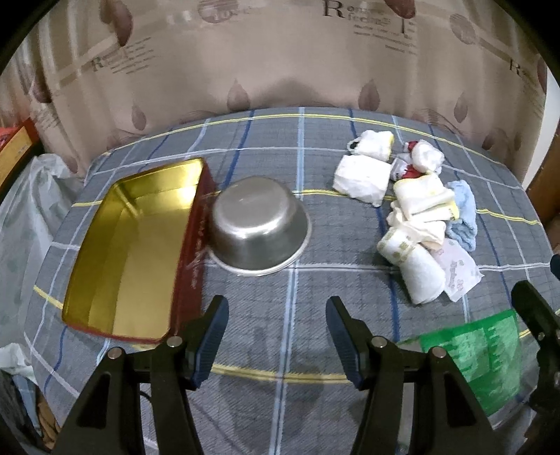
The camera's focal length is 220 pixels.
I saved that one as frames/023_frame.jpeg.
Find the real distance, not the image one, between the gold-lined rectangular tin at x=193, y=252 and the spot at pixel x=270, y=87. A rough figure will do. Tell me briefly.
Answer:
Around 37 centimetres.
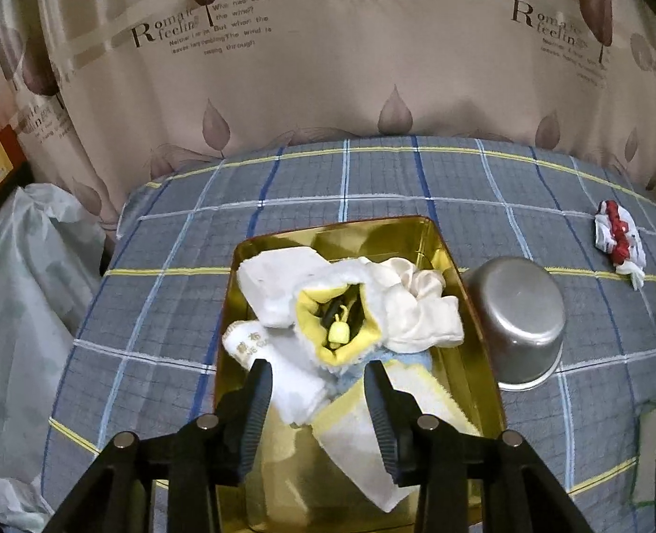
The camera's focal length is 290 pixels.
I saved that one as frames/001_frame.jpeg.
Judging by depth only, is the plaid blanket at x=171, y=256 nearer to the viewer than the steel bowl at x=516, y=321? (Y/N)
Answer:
N
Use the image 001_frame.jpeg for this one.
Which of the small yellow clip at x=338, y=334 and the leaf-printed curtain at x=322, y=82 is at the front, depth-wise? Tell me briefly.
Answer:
The nearer one is the small yellow clip.
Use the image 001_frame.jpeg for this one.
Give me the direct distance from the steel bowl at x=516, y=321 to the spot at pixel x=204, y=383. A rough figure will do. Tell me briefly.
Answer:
Estimated: 25 centimetres.
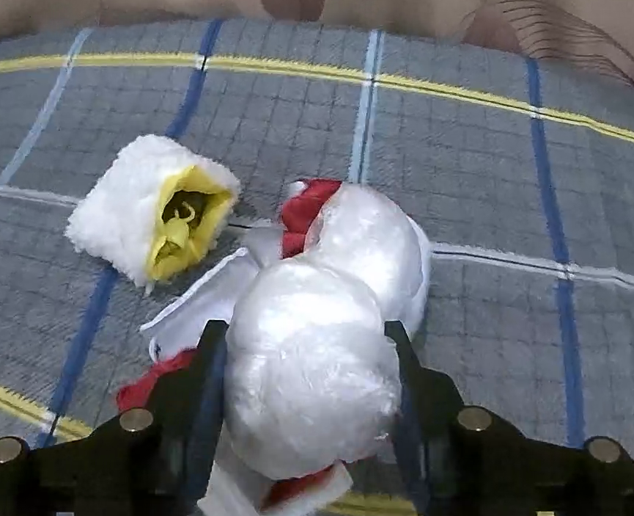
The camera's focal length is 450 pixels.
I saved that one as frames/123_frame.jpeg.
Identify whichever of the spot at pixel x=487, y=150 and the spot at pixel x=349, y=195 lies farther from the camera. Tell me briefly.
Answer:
The more distant is the spot at pixel x=487, y=150.
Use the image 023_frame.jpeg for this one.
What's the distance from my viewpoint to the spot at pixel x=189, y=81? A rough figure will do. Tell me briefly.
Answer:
Estimated at 34 centimetres.
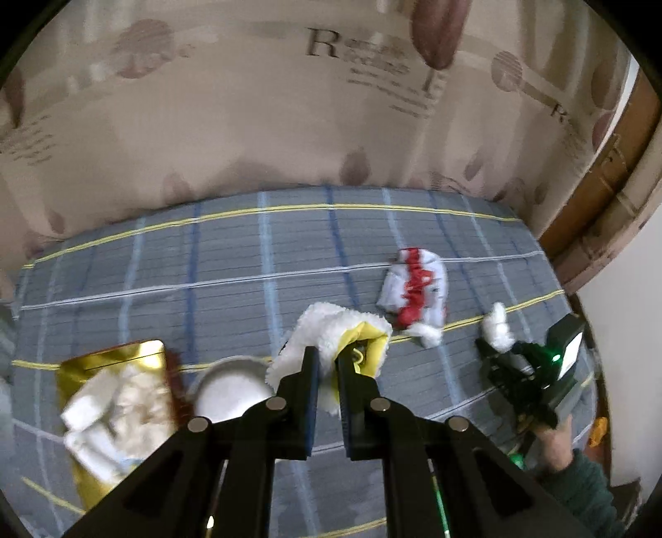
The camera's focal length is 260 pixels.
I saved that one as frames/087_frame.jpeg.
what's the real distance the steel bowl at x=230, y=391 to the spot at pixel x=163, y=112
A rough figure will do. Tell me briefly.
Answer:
About 33 centimetres, straight-line.
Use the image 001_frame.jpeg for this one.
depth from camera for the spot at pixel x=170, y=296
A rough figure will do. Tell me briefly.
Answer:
About 28 centimetres from the camera.
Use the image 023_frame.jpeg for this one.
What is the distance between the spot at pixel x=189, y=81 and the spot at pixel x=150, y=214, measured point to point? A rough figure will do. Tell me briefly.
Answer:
I'd say 31 centimetres.
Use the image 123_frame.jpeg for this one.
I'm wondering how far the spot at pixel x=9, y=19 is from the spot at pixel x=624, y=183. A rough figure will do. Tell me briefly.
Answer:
It comes to 45 centimetres.
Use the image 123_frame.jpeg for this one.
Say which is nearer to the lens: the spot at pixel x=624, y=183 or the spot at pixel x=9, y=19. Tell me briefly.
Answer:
Closer: the spot at pixel x=624, y=183
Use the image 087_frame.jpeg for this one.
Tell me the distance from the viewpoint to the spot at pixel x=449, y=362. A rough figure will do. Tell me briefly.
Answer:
30 centimetres from the camera.
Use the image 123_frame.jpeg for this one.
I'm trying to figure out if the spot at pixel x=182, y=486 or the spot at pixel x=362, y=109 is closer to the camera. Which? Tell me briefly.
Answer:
The spot at pixel x=182, y=486 is nearer.
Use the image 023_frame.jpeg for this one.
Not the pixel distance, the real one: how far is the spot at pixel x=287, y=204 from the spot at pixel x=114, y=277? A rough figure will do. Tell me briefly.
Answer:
Straight line: 24 centimetres.
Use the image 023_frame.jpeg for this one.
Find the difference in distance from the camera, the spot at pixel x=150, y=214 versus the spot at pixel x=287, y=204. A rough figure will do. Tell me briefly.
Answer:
That's about 6 centimetres.
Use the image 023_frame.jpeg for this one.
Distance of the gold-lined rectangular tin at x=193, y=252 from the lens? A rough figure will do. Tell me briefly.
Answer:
20 centimetres or so.
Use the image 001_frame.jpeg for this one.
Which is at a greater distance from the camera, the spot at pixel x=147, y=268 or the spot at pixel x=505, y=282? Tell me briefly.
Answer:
My answer is the spot at pixel x=147, y=268.
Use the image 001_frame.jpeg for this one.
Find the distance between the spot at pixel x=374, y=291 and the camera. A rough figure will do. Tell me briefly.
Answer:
It's 16 centimetres away.
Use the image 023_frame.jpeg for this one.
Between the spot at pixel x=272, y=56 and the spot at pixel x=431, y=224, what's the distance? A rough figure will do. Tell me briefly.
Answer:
That's roughly 40 centimetres.
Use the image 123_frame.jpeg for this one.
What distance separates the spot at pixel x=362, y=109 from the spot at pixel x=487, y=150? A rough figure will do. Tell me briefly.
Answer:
That's roughly 7 centimetres.
